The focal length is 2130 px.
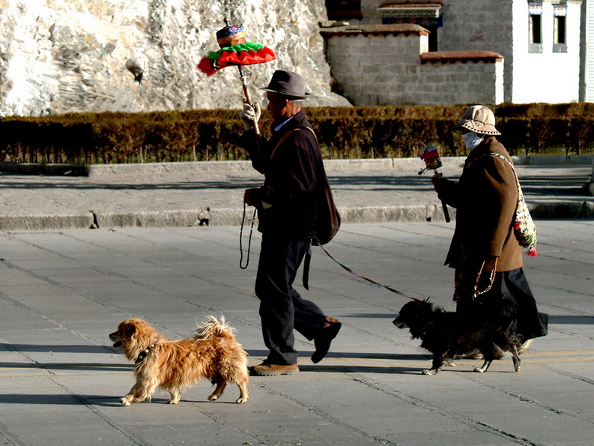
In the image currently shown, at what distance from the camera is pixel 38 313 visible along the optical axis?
16297 millimetres

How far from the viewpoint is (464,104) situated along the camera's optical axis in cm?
6963

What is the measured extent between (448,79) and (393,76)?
2.22m

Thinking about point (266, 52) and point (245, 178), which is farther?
point (245, 178)

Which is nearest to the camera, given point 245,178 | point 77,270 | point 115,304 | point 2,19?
point 115,304

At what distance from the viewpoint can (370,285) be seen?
19234 mm

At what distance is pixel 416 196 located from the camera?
3102 cm

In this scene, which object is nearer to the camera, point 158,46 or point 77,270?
point 77,270

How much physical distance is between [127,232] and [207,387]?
13603 millimetres

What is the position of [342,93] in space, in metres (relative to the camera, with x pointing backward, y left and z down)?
(-79.50, -1.70, -4.83)

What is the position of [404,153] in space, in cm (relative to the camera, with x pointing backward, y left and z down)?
(-4563, -231, -149)

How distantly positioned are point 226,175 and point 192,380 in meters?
28.1

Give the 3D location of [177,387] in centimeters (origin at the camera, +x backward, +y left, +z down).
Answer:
(-1119, 62, 86)

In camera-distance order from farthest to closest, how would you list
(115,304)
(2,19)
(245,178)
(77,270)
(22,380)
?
(2,19) → (245,178) → (77,270) → (115,304) → (22,380)

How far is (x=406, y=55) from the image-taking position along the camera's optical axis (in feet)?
253

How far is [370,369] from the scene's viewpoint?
1297 cm

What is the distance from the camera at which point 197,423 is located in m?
10.6

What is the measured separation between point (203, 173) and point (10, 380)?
27.2 metres

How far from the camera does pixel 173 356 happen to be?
11.0 metres

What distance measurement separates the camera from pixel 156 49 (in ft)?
222

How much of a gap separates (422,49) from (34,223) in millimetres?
52413

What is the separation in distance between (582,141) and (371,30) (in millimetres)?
30199
